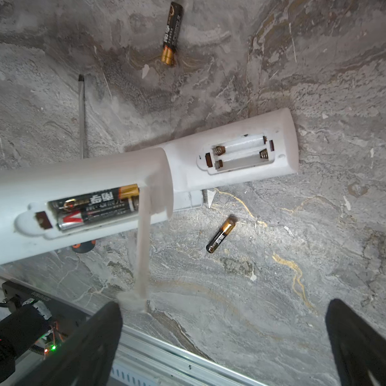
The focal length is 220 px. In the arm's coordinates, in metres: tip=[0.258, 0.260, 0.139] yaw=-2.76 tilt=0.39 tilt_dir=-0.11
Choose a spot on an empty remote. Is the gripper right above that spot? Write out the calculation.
Empty remote: at (245, 147)
Spot straight below the gripper: (264, 208)
Offset right in the image: about -0.017 m
Offset up in the image: about 0.055 m
Image right, in the arm's axes = (cos(yaw), sin(yaw)) = (cos(-2.76), sin(-2.76)) = (-0.928, -0.372)
Image up, in the arm's axes = (-sin(yaw), cos(yaw)) = (0.372, -0.928)
Move = offset right * image right + offset up * image up = -0.017 * (-0.928, -0.372) + 0.055 * (0.372, -0.928) = (0.036, -0.045) m
Target = tip + move = (0.258, 0.260) + (0.036, -0.045) = (0.294, 0.215) m
Distance to move = sqrt(0.036^2 + (-0.045)^2) = 0.058 m
Lined up (within 0.02 m)? 0.058 >= 0.02, so no
